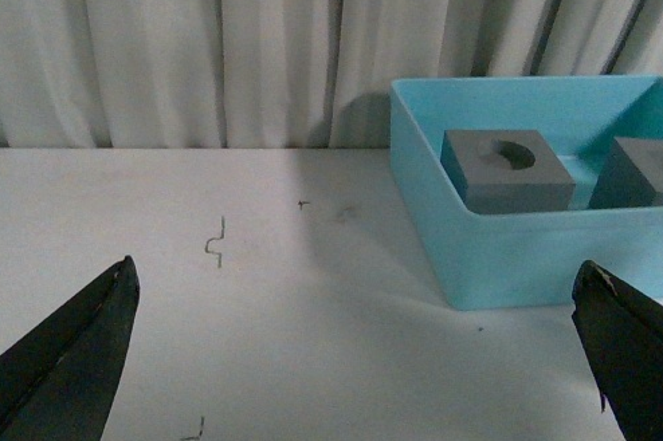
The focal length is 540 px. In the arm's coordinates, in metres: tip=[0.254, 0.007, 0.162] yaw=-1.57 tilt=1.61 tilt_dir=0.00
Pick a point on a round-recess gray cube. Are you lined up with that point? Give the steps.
Round-recess gray cube: at (513, 195)
Going straight down, the gripper lands: below the image
Gap right in the image ≈ 0.171 m
Gap up in the image ≈ 0.279 m
Image right, in the arm's axes = (cos(yaw), sin(yaw)) = (cos(-1.57), sin(-1.57)) = (0.001, -1.000)
Image up, in the arm's axes = (-sin(yaw), cos(yaw)) = (1.000, 0.001)
Move = gap right · image right + gap up · image up = 0.171 · (0.001, -1.000) + 0.279 · (1.000, 0.001) = (0.279, -0.171) m
Goal = tip + move = (0.254, 0.007) + (0.279, -0.171) = (0.533, -0.164) m
Length of the move = √(0.279² + (-0.171)²) = 0.327 m
Lined up (within 0.02 m)? 0.327 ≥ 0.02, so no
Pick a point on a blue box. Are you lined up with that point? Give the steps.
Blue box: at (498, 266)
Going straight down, the gripper lands: below the image
Gap right in the image ≈ 0.152 m
Gap up in the image ≈ 0.235 m
Image right, in the arm's axes = (cos(yaw), sin(yaw)) = (cos(-1.57), sin(-1.57)) = (0.001, -1.000)
Image up, in the arm's axes = (-sin(yaw), cos(yaw)) = (1.000, 0.001)
Move = gap right · image right + gap up · image up = 0.152 · (0.001, -1.000) + 0.235 · (1.000, 0.001) = (0.235, -0.152) m
Goal = tip + move = (0.254, 0.007) + (0.235, -0.152) = (0.489, -0.145) m
Length of the move = √(0.235² + (-0.152)²) = 0.280 m
Lined up (within 0.02 m)? 0.280 ≥ 0.02, so no
